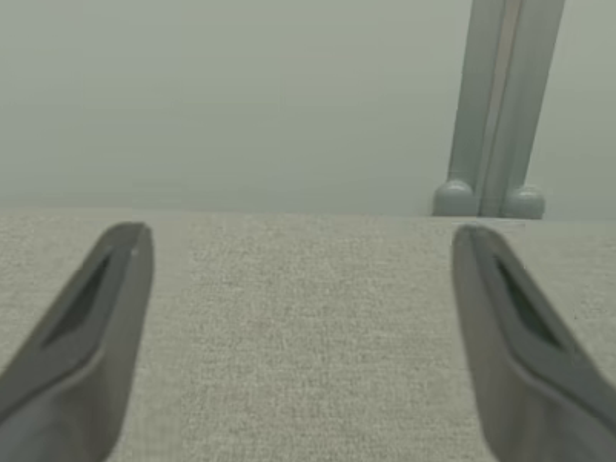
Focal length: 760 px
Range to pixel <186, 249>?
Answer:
The estimated depth of pixel <186, 249> from the camera is 40.3 centimetres.
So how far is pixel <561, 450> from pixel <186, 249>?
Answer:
The real-world distance between pixel <561, 450> and pixel <186, 249> is approximately 34.1 centimetres.
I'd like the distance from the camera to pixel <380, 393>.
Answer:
From where the picture was taken, pixel <380, 393> is about 30.4 centimetres away.
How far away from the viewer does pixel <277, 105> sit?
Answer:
Along the camera's viewing axis, pixel <277, 105> is 71.7 centimetres out.
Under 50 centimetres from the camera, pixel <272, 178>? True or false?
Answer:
false
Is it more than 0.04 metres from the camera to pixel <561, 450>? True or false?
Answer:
true
